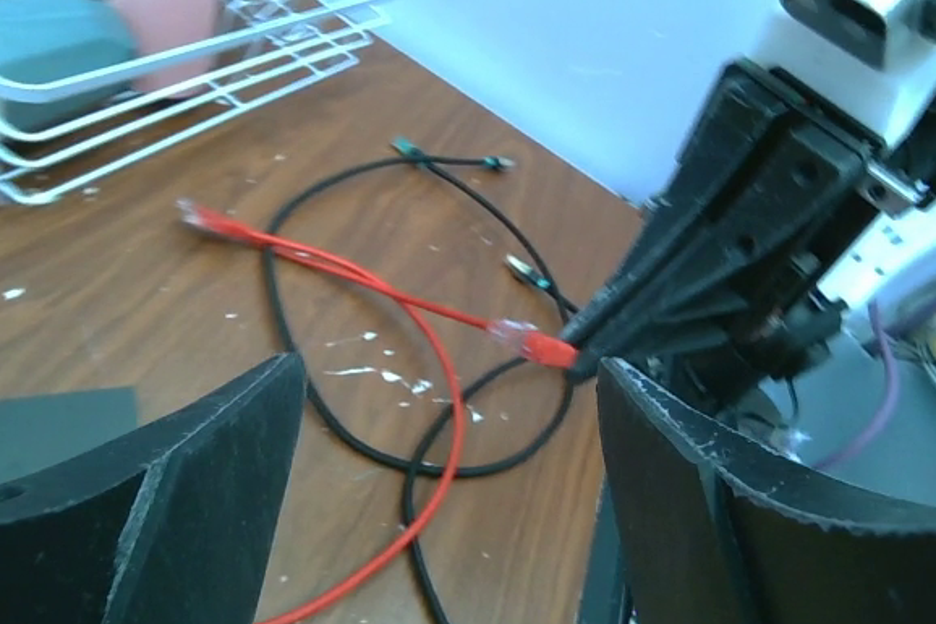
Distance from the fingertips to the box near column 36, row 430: 0.26 m.
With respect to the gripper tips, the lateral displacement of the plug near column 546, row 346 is 0.03 m right.
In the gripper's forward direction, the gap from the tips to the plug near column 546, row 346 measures 0.05 m.
